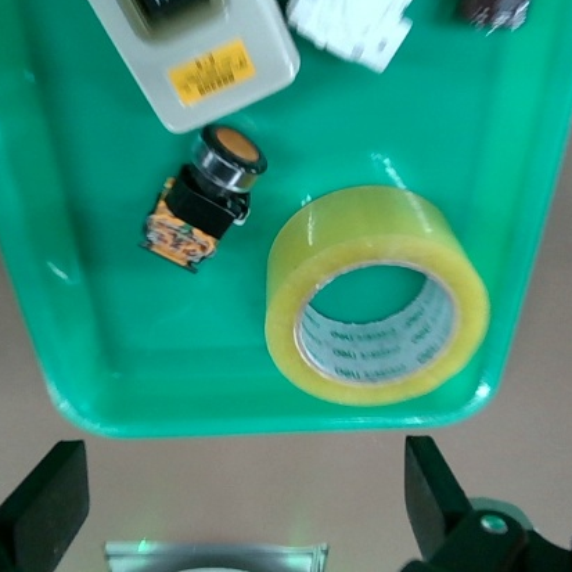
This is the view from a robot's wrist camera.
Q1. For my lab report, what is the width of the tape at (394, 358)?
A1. 106 mm

